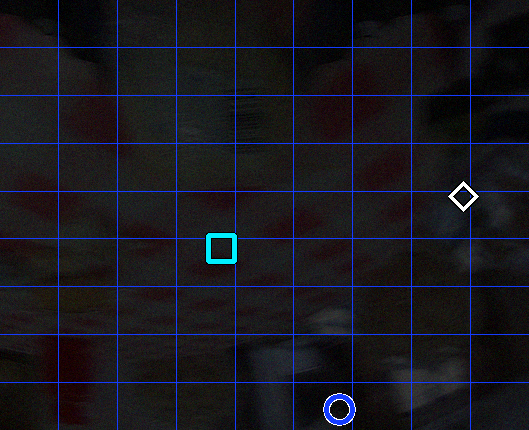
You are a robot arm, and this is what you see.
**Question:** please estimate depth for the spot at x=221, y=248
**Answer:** 35 cm

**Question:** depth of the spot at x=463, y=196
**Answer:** 247 cm

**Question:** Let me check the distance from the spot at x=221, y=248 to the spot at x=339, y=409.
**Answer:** 515 cm

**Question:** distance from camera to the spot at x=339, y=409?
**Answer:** 425 cm

